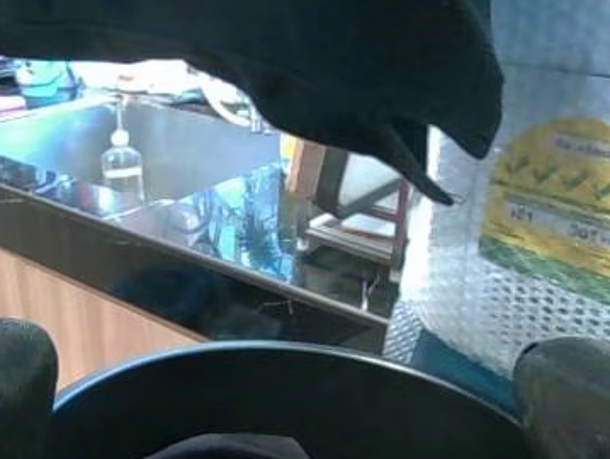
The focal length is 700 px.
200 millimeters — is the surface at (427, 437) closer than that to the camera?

No.

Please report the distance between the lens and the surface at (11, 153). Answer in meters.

1.084 meters.

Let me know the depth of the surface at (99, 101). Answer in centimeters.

125.6 centimeters.

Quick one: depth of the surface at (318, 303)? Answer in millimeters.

603 millimeters.

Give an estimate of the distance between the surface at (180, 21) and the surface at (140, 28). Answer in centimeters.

1.8 centimeters.

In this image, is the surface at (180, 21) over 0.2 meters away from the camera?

Yes.

